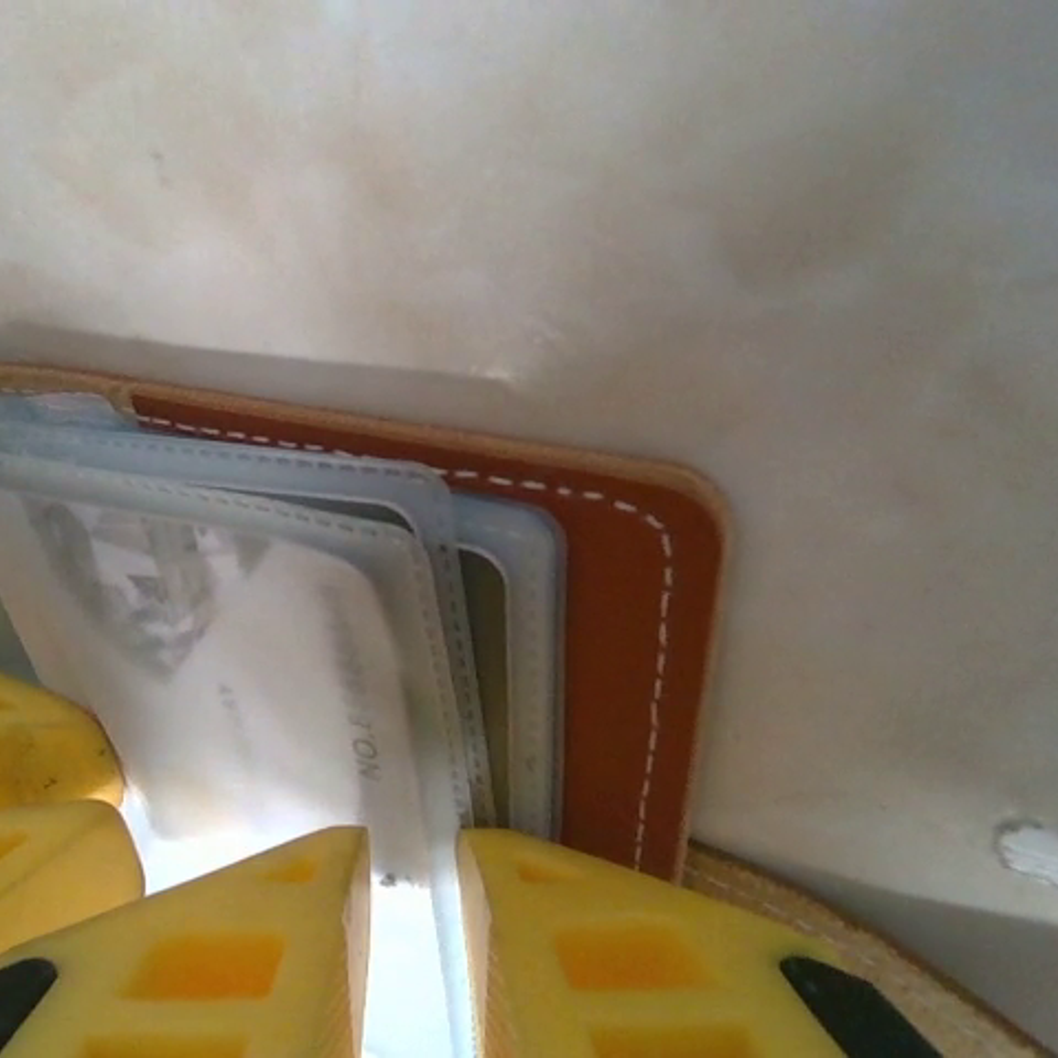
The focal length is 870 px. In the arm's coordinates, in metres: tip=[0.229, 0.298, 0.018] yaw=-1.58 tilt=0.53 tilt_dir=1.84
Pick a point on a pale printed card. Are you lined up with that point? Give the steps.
Pale printed card: at (239, 640)
Going straight down, the gripper lands at: (420, 865)
Offset right in the image ≈ -0.020 m
Offset up in the image ≈ 0.025 m
Image right, in the arm's axes = (cos(yaw), sin(yaw)) = (cos(-1.58), sin(-1.58)) = (-0.009, -1.000)
Image up, in the arm's axes = (-sin(yaw), cos(yaw)) = (1.000, -0.009)
Move = offset right × image right + offset up × image up = -0.020 × (-0.009, -1.000) + 0.025 × (1.000, -0.009) = (0.025, 0.020) m
Target = tip + move = (0.229, 0.298) + (0.025, 0.020) = (0.254, 0.318) m
Length of the move = √(0.025² + 0.020²) = 0.032 m
Lined up (within 0.02 m)? 0.032 ≥ 0.02, so no
